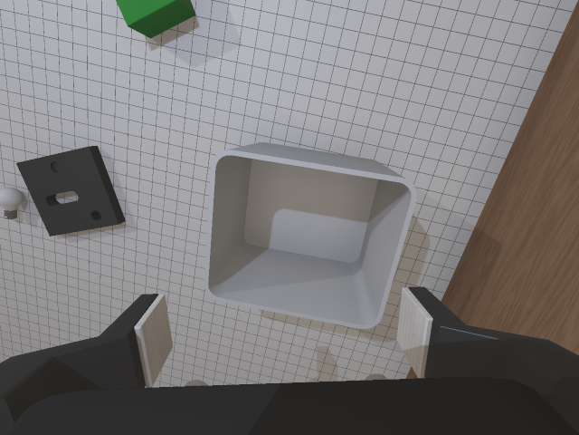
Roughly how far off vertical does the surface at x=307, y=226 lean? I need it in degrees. 90
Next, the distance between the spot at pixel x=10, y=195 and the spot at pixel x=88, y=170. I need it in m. 0.105
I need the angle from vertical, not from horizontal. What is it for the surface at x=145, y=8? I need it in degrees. 90
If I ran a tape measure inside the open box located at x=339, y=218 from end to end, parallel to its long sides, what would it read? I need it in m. 0.134
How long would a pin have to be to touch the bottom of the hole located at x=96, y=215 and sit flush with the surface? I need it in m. 0.010
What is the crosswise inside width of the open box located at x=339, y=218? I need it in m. 0.114
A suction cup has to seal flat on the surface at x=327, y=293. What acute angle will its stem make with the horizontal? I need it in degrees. 0
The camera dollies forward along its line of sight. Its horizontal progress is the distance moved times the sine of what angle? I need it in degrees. 18
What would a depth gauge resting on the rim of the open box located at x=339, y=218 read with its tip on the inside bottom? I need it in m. 0.109
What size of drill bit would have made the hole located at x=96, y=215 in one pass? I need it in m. 0.013
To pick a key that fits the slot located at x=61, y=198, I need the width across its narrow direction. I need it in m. 0.013
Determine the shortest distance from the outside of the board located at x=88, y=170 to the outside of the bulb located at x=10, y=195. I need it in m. 0.017
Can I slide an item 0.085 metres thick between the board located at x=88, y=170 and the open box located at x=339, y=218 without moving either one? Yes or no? yes
